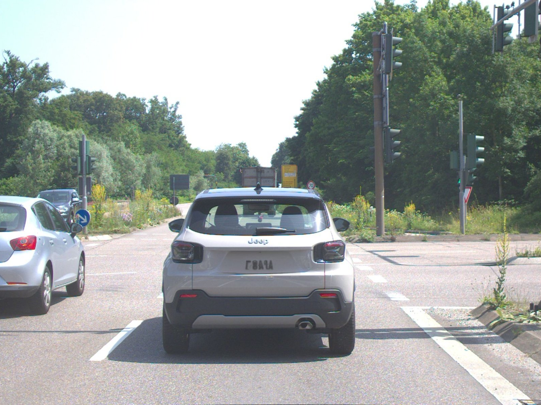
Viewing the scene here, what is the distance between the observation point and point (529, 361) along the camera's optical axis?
1038 centimetres

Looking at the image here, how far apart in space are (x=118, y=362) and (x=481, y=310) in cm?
582

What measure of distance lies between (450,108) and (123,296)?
158 ft

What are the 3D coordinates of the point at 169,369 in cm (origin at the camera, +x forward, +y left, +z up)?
(987, 86, -142)

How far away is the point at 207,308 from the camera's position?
9.82 meters

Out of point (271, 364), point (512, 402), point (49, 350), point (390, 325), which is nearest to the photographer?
point (512, 402)

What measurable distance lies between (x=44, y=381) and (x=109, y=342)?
247cm

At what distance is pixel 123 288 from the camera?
17.8m

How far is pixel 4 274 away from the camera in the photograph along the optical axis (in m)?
13.1

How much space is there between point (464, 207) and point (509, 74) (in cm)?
713

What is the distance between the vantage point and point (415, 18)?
7961 cm

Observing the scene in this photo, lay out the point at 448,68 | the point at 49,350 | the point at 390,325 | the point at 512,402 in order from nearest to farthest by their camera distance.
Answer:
the point at 512,402 < the point at 49,350 < the point at 390,325 < the point at 448,68

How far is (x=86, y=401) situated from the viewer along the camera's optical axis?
8.34 metres

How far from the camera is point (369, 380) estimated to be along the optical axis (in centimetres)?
939

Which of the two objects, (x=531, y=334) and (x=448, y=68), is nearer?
(x=531, y=334)

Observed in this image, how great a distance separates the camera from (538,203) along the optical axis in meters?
56.7

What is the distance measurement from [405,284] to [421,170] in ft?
157

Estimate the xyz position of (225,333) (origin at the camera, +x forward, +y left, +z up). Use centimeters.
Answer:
(984, 38, -111)

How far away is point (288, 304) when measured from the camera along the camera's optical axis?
979 cm

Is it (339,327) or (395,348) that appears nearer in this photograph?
(339,327)

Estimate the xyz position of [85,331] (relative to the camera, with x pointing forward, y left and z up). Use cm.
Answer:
(1251, 200, -138)

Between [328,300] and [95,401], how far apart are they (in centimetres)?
232
